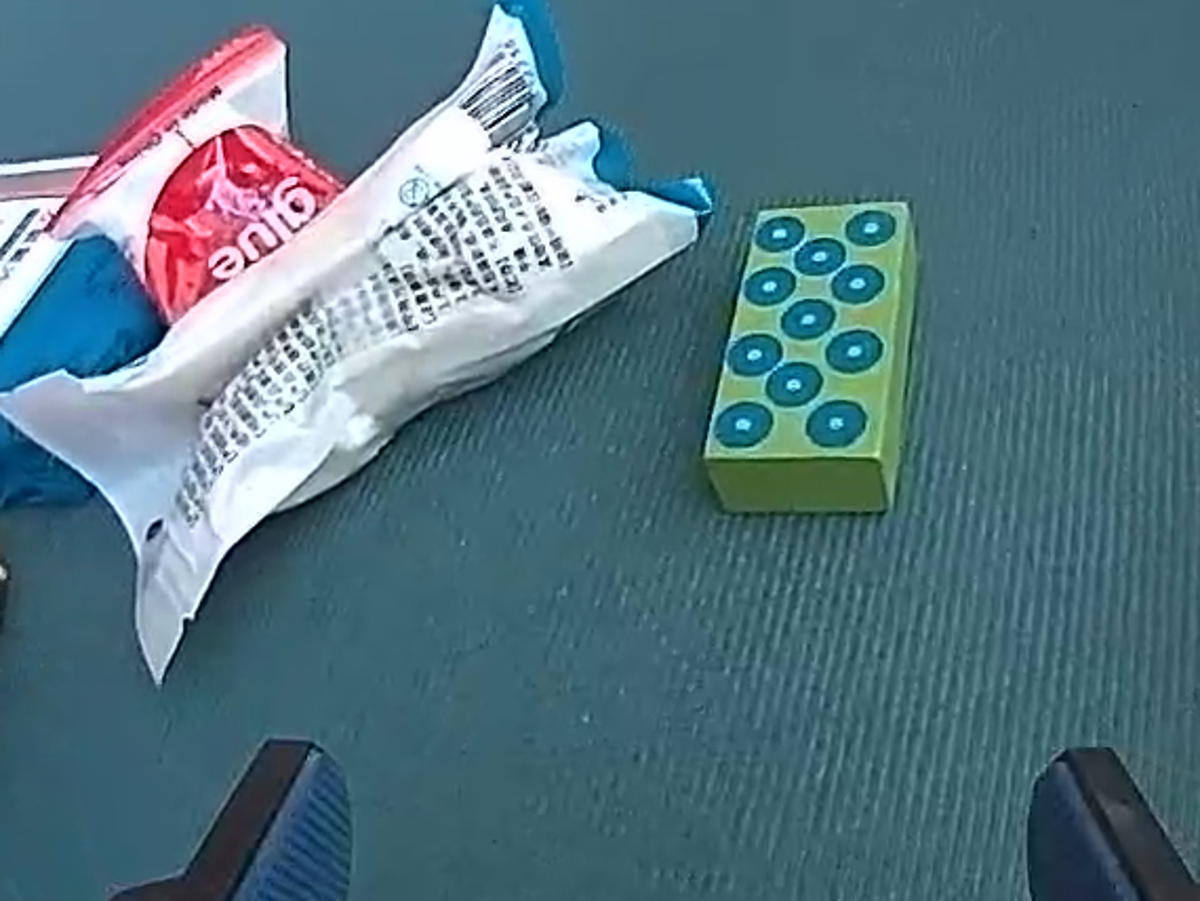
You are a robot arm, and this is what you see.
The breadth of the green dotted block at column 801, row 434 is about 3.1cm.
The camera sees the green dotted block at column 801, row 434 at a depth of 20.4cm.
